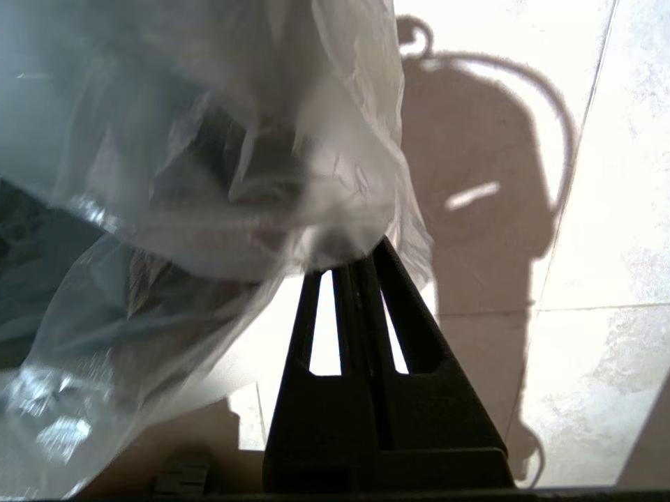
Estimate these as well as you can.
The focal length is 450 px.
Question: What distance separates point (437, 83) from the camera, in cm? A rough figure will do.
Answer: 36

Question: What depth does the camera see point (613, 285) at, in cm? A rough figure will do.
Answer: 47

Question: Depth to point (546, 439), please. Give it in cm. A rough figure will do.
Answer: 59

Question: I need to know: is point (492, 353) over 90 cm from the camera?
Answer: no

